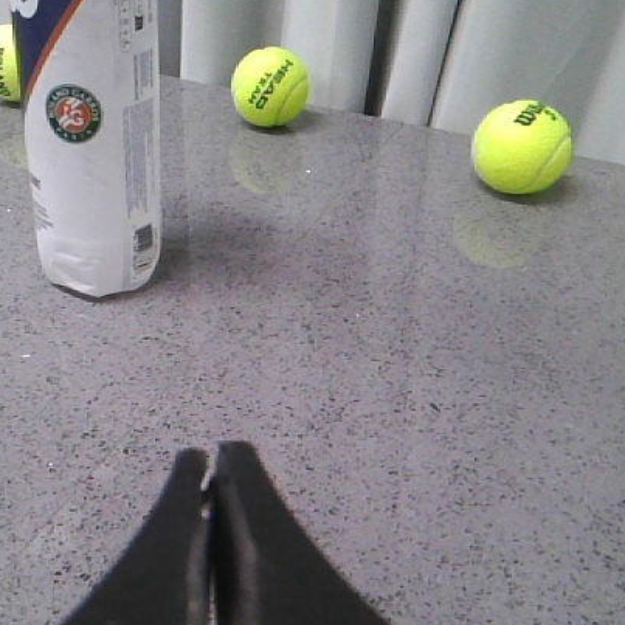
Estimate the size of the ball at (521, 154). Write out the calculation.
True span: about 6.6 cm
Edges: (521, 100), (521, 193)
Span in the image = 193 - 100 = 93 px
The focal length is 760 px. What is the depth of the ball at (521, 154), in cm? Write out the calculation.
Depth = focal length * true span / span in the image = 760 * 6.6 / 93 = 53.9 cm
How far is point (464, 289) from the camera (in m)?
0.468
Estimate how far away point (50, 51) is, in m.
0.361
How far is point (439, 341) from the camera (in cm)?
42.2
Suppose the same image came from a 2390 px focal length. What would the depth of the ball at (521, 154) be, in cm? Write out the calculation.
Depth = focal length * true span / span in the image = 2390 * 6.6 / 93 = 169.6 cm
